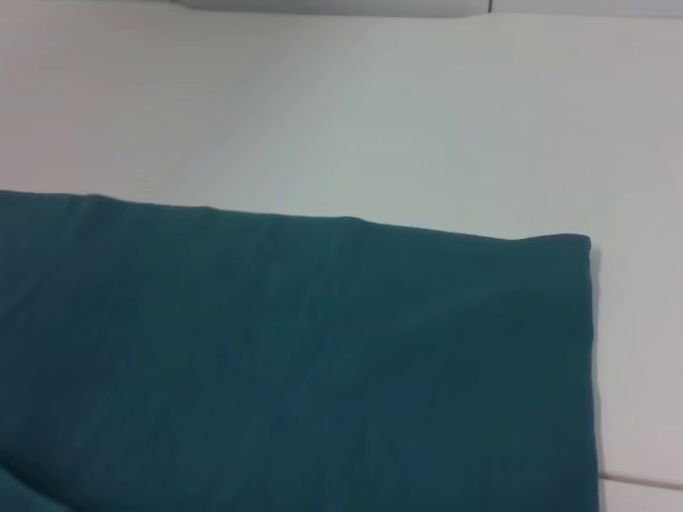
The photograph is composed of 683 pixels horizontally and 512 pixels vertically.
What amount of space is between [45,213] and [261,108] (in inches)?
8.59

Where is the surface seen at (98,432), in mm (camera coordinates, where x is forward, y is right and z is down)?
(321, -122, 85)

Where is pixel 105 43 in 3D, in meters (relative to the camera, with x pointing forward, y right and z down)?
(0.729, -0.271, -0.242)

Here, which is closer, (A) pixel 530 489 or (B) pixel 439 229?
(A) pixel 530 489

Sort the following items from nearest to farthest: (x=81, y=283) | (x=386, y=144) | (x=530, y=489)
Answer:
(x=530, y=489) < (x=81, y=283) < (x=386, y=144)

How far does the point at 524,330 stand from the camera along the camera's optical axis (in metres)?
0.362

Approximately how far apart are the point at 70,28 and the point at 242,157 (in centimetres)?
39.0

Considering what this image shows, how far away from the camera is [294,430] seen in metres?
0.318

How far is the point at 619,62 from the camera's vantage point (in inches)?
25.50

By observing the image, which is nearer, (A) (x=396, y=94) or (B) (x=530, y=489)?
(B) (x=530, y=489)

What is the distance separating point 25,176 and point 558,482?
1.461 ft

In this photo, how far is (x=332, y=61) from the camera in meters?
0.678

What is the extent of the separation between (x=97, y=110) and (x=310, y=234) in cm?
28.6

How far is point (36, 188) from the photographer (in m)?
0.501

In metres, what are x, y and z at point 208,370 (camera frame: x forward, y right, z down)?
(0.349, -0.075, 0.060)

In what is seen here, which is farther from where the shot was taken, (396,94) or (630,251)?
(396,94)

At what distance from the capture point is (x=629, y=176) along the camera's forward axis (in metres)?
0.485

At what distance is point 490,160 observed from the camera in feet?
1.677

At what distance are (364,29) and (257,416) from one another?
0.547 m

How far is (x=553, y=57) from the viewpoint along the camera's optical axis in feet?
2.186

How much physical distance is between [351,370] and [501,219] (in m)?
0.170

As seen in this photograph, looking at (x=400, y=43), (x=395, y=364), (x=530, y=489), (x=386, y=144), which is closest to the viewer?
(x=530, y=489)

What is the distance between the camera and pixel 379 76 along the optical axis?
25.43 inches
